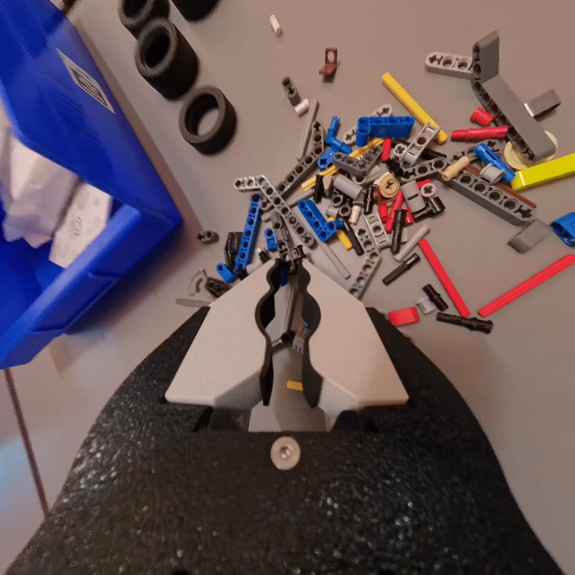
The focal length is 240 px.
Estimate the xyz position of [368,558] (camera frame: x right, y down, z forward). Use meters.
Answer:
(0.013, 0.042, 0.038)

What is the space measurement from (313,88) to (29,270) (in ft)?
1.065

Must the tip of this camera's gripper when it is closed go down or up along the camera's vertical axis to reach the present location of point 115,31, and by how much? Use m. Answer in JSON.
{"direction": "up", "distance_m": 0.225}

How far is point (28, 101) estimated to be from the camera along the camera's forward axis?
0.112 metres

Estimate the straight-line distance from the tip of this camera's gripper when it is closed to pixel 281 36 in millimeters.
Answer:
165

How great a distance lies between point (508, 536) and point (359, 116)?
0.618 ft

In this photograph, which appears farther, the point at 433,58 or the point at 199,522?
the point at 433,58

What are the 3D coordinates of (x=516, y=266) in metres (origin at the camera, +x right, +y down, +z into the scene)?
(0.119, -0.011, 0.125)

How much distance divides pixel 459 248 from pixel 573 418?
0.318ft

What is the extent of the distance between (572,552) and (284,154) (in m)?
0.265

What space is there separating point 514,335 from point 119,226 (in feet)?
0.757

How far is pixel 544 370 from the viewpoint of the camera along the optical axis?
120 millimetres

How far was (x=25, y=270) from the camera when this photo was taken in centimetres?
25.1

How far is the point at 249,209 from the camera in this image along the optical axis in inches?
6.49

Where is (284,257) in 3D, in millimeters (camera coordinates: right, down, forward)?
(-2, -19, 154)

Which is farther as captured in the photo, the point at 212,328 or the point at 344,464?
the point at 212,328

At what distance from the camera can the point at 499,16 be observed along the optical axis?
0.129 m

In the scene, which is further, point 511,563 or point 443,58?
point 443,58

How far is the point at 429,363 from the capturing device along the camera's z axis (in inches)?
2.93

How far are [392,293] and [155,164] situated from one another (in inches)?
8.58

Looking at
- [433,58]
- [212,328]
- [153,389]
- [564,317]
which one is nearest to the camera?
[153,389]

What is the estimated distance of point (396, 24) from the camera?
14.6 cm

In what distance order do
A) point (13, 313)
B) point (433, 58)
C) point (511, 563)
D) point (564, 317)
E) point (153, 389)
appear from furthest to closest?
1. point (13, 313)
2. point (433, 58)
3. point (564, 317)
4. point (153, 389)
5. point (511, 563)

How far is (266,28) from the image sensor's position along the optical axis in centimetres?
17.5

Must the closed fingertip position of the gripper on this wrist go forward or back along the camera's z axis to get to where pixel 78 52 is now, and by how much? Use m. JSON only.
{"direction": "forward", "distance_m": 0.059}

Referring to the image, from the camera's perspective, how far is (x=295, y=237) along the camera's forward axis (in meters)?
0.164

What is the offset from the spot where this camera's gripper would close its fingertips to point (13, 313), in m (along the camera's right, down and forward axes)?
(-0.252, 0.038, 0.069)
